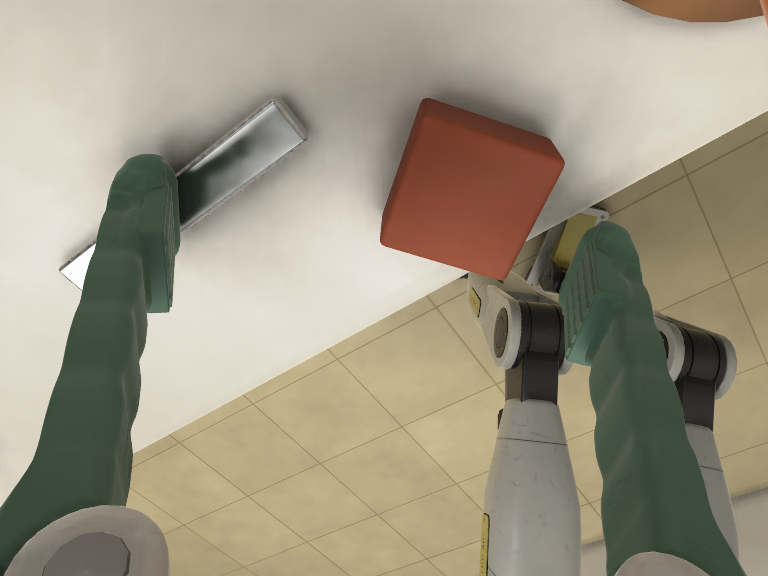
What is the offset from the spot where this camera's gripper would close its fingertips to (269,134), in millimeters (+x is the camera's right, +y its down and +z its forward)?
(-32, -26, -21)

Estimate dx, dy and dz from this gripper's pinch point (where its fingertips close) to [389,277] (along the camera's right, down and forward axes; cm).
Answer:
(0.3, 1.4, 1.1)

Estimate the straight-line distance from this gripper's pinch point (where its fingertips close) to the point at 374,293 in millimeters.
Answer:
25

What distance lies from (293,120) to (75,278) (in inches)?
3.80

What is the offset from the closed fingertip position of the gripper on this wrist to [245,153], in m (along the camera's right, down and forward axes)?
(-0.039, -0.021, -0.018)

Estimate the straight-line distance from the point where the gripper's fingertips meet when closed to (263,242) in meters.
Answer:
0.040

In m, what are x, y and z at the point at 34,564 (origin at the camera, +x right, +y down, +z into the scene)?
(-0.041, 0.032, 0.064)

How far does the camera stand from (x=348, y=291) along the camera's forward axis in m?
0.190

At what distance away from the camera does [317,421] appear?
1.545 m

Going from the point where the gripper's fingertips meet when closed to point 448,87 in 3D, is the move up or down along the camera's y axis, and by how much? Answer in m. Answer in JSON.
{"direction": "up", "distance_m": 0.038}

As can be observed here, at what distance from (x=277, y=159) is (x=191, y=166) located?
0.026m

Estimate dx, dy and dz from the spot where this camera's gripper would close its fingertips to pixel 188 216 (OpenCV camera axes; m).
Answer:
(-0.060, -0.005, -0.006)

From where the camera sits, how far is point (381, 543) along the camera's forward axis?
6.115 ft

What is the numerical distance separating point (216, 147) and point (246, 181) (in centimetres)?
1.3

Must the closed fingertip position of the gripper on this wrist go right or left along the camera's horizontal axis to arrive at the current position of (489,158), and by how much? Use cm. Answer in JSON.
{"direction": "right", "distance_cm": 2.8}

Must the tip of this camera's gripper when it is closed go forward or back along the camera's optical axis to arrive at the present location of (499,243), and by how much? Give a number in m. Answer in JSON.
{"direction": "back", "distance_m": 0.021}

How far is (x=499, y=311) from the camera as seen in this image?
73.2 cm

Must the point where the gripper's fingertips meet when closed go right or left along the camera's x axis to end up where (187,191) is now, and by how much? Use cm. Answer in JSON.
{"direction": "left", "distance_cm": 5.9}

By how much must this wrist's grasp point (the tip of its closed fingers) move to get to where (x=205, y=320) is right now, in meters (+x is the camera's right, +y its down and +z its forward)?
(-0.065, 0.030, 0.024)

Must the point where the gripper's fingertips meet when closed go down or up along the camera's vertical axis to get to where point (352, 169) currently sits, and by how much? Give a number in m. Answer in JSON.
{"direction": "up", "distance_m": 0.018}
